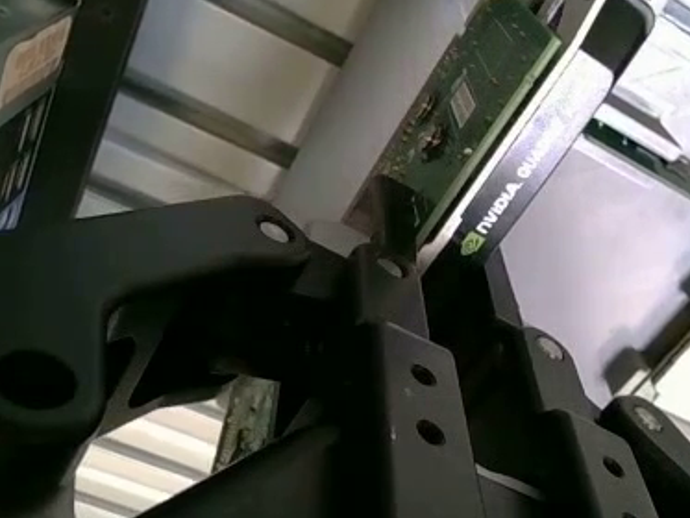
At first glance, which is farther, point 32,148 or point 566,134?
point 32,148

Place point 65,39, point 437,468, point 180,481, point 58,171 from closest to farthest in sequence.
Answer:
point 437,468 → point 65,39 → point 58,171 → point 180,481

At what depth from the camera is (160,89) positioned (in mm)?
237

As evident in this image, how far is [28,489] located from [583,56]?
100 millimetres

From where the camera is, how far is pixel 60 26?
0.199m

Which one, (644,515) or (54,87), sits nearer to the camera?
(644,515)

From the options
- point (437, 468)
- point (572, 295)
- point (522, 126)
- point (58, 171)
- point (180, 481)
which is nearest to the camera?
point (437, 468)

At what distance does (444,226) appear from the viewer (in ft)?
0.438

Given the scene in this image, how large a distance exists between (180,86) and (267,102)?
28 millimetres

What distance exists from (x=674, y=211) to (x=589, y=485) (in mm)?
181

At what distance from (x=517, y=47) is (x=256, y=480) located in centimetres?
9.0

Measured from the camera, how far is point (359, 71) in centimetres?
22.6

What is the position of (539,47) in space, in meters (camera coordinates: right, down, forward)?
(0.033, -0.036, 0.121)

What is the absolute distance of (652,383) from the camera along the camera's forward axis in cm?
26.8

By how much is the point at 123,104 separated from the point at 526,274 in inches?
5.77

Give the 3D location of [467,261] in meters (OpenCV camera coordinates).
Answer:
(0.023, 0.001, 0.138)

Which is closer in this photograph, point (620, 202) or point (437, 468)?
point (437, 468)

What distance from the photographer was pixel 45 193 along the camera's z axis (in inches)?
9.25

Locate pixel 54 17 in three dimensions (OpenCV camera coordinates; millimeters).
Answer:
(-75, -62, 194)

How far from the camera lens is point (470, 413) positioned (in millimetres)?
121

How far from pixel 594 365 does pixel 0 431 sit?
245mm

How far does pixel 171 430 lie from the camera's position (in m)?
0.316

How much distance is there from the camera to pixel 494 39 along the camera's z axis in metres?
0.138
